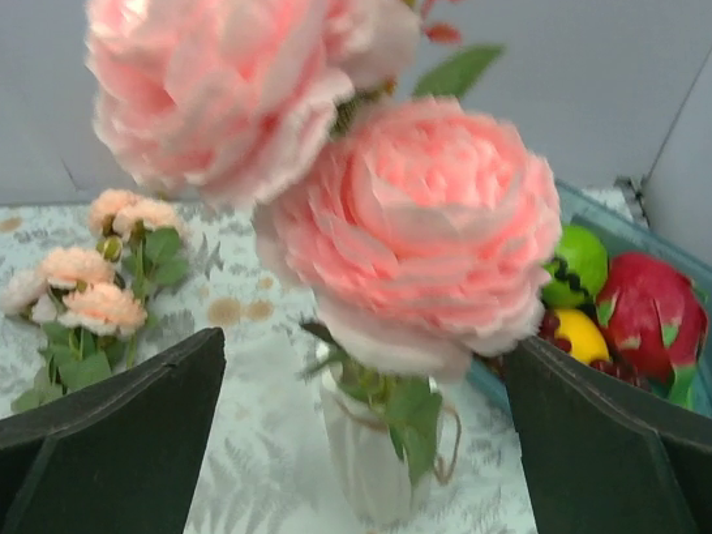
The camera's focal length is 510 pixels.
What depth would a depth sensor at the camera report for the spot at x=150, y=297? Roughly is fine. Write numbers in words.
Answer: Sixty centimetres.
How far from the camera would you say the spot at x=673, y=0 is? Roughly is fine. Write numbers in words.
Answer: Fifty centimetres.
From this vantage point, how far off is the spot at x=202, y=396? Roughly is fine. Write numbers in words.
Answer: Thirteen centimetres.
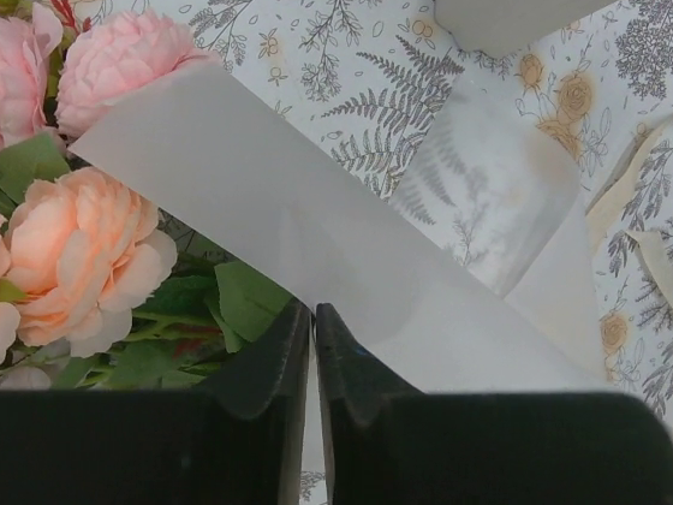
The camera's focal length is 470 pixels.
What depth would a depth sensor at the camera report for the spot at x=643, y=198? Roughly is fine. Write numbers in words.
Answer: Thirty-five centimetres.
How far from the camera would you say the spot at x=215, y=182 is? Roughly is fine. Write numbers in words.
Answer: Twenty-one centimetres.
From this vantage point, how far off is the spot at x=660, y=83? Roughly is fine. Write numbers in words.
Answer: Thirty-five centimetres.
